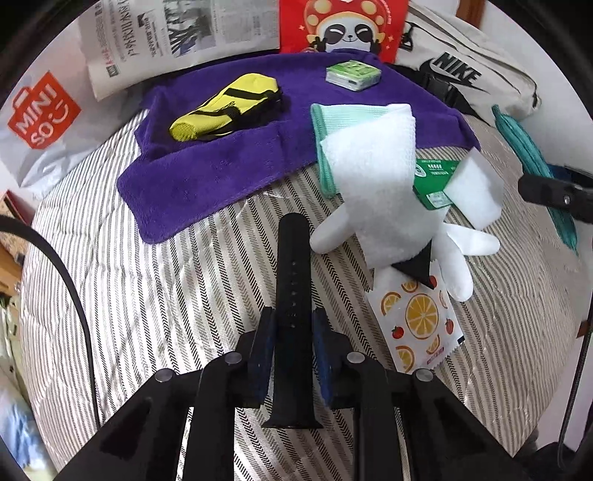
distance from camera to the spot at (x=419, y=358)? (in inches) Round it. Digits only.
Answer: 4
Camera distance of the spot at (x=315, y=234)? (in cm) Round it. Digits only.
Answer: 14
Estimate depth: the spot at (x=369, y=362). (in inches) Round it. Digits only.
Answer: 3
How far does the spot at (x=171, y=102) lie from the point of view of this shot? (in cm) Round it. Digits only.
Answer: 20
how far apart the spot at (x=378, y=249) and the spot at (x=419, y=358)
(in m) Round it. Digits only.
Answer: 0.07
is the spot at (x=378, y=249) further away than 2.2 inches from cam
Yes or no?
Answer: Yes.
